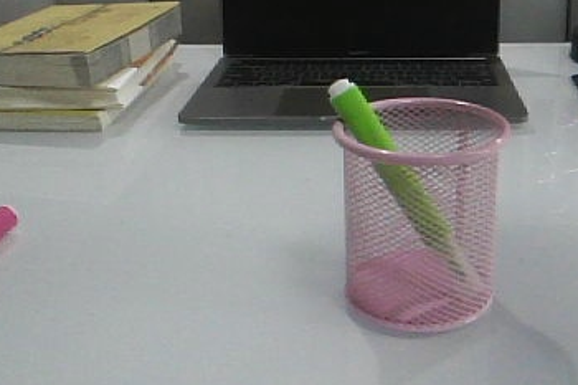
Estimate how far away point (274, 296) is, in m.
0.449
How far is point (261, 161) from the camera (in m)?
0.629
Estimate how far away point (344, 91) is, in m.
0.411
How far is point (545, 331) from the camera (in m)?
0.417
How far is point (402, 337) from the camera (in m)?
0.411
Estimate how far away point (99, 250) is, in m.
0.500
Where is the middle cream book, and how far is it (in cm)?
(113, 90), 69.7 cm
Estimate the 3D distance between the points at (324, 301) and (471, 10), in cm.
51.8
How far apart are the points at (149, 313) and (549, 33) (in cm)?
83.8
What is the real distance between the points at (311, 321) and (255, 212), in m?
0.141
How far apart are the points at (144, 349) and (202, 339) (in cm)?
2.8
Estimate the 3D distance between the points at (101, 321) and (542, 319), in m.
0.231
